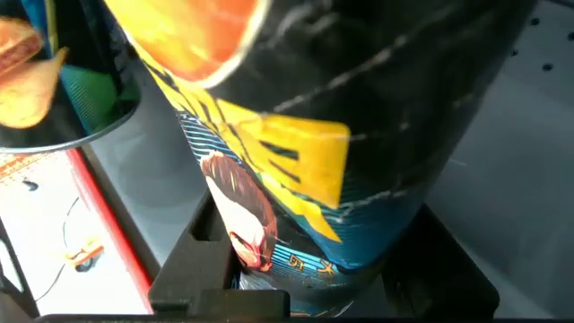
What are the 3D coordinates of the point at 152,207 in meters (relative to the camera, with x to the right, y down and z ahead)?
(-0.092, 0.032, 0.200)

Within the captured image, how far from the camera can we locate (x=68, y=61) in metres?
0.10

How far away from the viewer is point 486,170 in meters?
0.22

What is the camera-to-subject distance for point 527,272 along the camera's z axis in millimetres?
171

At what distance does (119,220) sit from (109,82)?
11.9 centimetres

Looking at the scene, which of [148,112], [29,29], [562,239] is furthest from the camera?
[148,112]

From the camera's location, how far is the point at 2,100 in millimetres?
98

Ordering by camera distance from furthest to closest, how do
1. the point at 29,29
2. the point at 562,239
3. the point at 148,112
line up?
1. the point at 148,112
2. the point at 562,239
3. the point at 29,29

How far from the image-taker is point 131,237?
0.624ft

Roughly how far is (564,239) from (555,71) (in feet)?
0.46

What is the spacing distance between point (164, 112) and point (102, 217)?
101mm

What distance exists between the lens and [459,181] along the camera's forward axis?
8.30 inches

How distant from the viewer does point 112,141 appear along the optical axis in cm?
24.0

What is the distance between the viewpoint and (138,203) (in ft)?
0.67

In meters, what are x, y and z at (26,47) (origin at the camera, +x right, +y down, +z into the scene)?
(-0.084, -0.037, 0.093)

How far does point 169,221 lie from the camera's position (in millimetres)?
194

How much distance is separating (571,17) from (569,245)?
0.17m

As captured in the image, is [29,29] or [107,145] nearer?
[29,29]

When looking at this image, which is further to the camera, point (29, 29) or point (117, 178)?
point (117, 178)

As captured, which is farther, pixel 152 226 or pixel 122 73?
pixel 152 226

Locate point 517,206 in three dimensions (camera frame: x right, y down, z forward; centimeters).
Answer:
(15.9, 3.1, 19.8)

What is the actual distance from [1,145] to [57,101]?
1.09 inches

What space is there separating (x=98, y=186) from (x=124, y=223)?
0.142 ft
